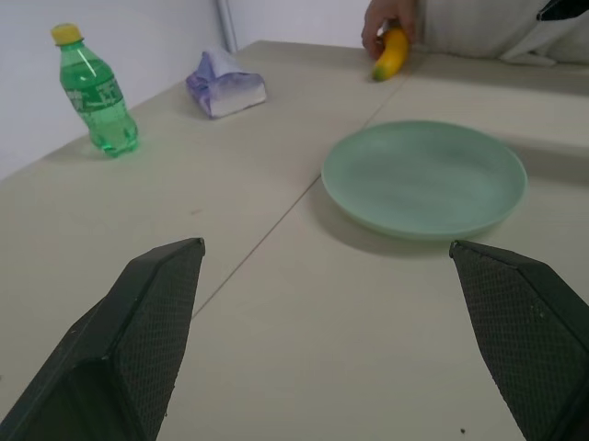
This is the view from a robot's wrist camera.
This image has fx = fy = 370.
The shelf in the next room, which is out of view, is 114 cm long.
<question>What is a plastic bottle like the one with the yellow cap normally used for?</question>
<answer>Holding a drink</answer>
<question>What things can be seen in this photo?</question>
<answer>A green bottle, a purple-and-white packet, a green plate, a banana held by a hand, and two dark gripper fingers are in view.</answer>
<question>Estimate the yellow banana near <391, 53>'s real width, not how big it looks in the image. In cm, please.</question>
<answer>4.6</answer>
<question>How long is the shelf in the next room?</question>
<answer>114 cm</answer>
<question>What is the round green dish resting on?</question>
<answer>The round green dish is on the pale tabletop.</answer>
